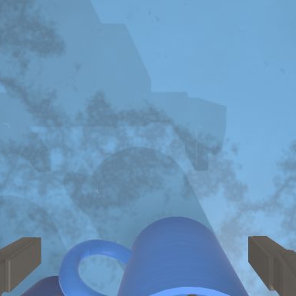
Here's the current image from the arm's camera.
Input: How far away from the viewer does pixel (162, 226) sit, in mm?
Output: 183
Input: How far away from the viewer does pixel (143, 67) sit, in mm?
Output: 199
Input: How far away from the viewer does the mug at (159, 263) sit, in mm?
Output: 128
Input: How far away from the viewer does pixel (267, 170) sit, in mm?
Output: 195
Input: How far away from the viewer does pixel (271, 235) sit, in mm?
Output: 196
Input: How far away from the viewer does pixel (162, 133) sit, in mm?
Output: 200
